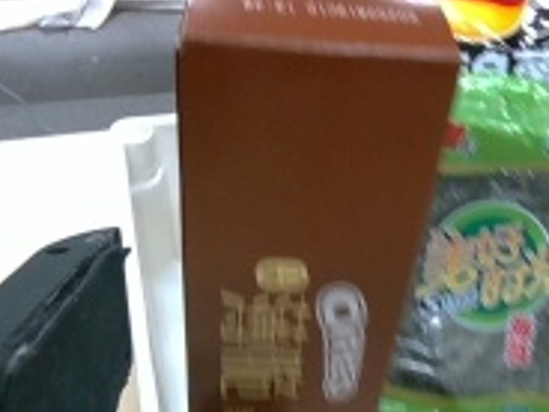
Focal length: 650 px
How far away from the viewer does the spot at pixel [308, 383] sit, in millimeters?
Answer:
From the viewpoint of this photo, the spot at pixel [308, 383] is 169 mm away.
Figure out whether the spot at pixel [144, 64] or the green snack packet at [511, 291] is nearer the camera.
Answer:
In the depth comparison of the green snack packet at [511, 291] and the spot at pixel [144, 64], the closer one is the green snack packet at [511, 291].
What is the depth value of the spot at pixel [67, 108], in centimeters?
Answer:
The spot at pixel [67, 108] sits 171.6 cm from the camera.
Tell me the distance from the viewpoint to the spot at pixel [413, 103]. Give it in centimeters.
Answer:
Seen from the camera, the spot at pixel [413, 103] lies at a depth of 12.2 cm.
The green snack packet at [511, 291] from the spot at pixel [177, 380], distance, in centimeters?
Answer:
The distance from the green snack packet at [511, 291] to the spot at pixel [177, 380] is 14.4 cm.
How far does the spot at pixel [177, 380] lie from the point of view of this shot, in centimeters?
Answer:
From the lens, the spot at pixel [177, 380] is about 28.1 cm away.
